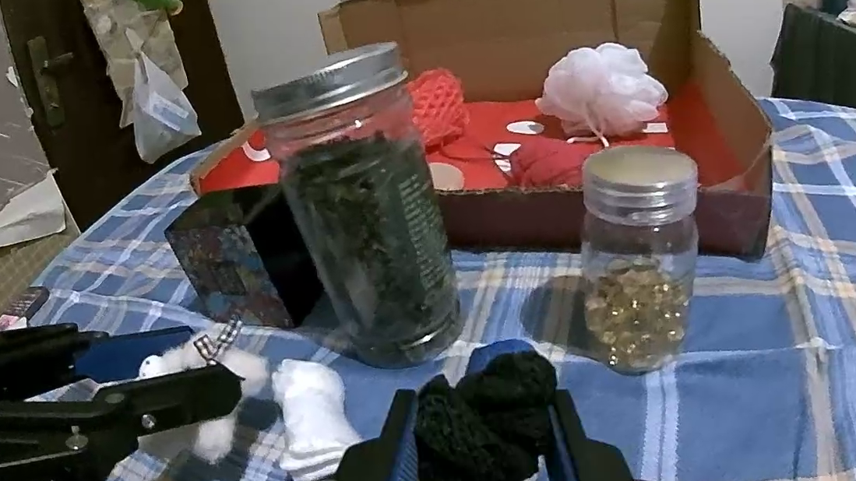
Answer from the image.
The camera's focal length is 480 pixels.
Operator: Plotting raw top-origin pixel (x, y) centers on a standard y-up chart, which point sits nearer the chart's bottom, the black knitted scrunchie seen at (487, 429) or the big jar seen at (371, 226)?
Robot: The big jar
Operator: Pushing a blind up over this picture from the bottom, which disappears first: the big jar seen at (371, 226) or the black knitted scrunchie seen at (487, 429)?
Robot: The black knitted scrunchie
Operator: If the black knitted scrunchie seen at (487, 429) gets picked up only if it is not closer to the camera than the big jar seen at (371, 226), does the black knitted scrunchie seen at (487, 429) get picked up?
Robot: No
